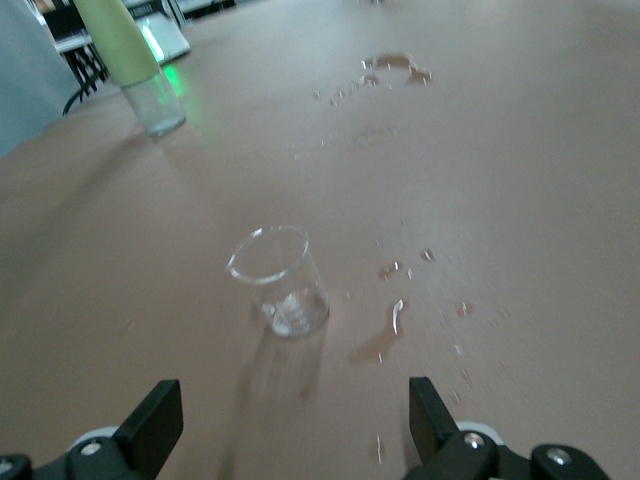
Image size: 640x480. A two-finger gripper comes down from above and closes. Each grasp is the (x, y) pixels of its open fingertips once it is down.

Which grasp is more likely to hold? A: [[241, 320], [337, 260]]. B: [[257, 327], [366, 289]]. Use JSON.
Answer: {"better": "A", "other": "slips"}

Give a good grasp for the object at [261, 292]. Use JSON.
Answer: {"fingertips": [[257, 316], [327, 266]]}

